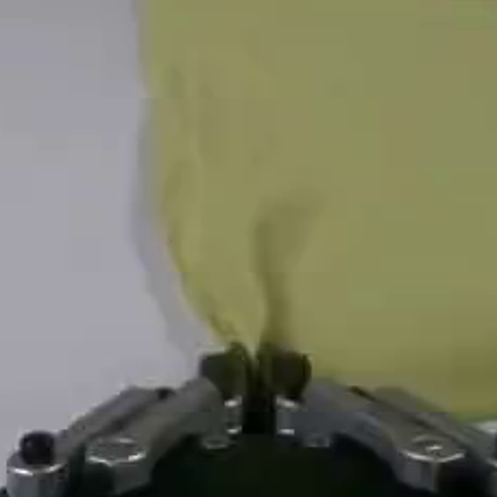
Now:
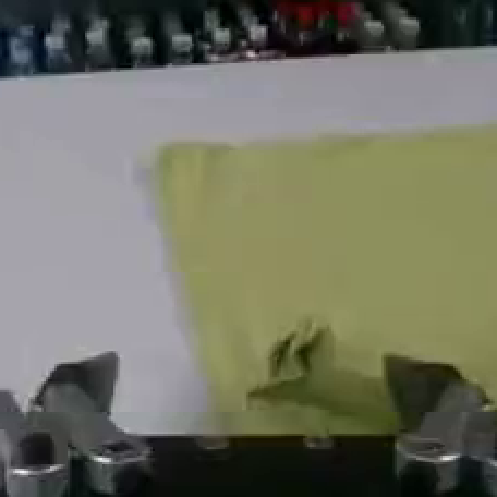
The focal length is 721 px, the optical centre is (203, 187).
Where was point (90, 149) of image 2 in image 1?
[78, 14]
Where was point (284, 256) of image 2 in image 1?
[243, 94]
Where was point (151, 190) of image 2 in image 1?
[131, 45]
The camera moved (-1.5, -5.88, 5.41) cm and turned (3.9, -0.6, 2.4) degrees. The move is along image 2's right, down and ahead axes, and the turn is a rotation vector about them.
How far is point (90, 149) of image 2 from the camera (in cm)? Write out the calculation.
Same point in image 1: (78, 14)
Lens distortion: small
Without the rotation = (78, 14) rotated by (-3.9, 0.6, -2.4) degrees = (81, 71)
Shift in y = 71 - 149 = -78 px
Pixels from centre = 71 - 187 = -116 px
Depth = (focal length · move down - pixels from centre · move ahead) / shift = (721 · (-5.88) - (-116) · 5.41) / (-78) = (-4239.48 - (-627.56)) / (-78) = -3611.92 / (-78) = 46.3 cm
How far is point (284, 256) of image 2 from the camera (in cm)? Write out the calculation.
Same point in image 1: (243, 94)
Lens distortion: small
Without the rotation = (243, 94) rotated by (-3.9, 0.6, -2.4) degrees = (247, 142)
Shift in y = 142 - 256 = -114 px
Pixels from centre = 142 - 187 = -45 px
Depth = (focal length · move down - pixels from centre · move ahead) / shift = (721 · (-5.88) - (-45) · 5.41) / (-114) = (-4239.48 - (-243.45)) / (-114) = -3996.03 / (-114) = 35.1 cm
